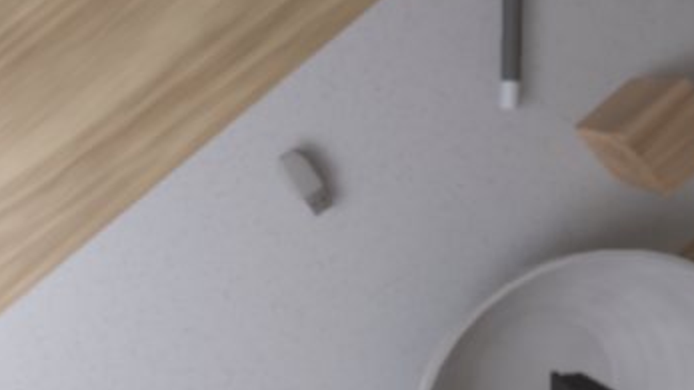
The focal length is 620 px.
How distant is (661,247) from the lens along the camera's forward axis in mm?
375

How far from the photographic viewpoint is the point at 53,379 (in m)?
0.317

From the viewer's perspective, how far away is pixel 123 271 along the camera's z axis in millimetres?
314

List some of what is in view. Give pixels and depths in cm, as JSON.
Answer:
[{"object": "plug", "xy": [305, 181], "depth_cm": 31.5}, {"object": "bowl", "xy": [619, 339], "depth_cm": 37.3}, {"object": "block", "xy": [655, 135], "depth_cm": 31.7}]

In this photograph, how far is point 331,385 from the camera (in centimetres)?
35.1

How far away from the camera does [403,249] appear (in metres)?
0.344

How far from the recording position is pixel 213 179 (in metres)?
0.315
